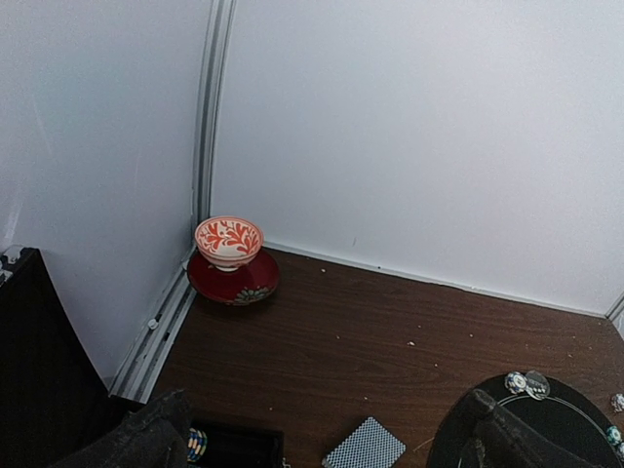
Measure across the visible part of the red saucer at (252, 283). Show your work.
Actual size ≈ 15.0 cm
Opposite edges: (188, 279), (278, 276)
Apparent size = sqrt((278 - 188)^2 + (279 - 276)^2) = 90 px
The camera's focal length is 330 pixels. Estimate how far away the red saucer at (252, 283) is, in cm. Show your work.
Distance from the camera = focal length * actual size / apparent size = 330 * 15.0 / 90 = 55.0 cm
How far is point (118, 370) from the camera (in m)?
0.382
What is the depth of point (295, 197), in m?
0.614
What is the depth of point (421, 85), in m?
0.485
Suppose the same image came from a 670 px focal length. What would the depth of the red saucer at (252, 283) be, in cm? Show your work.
Distance from the camera = focal length * actual size / apparent size = 670 * 15.0 / 90 = 111.7 cm
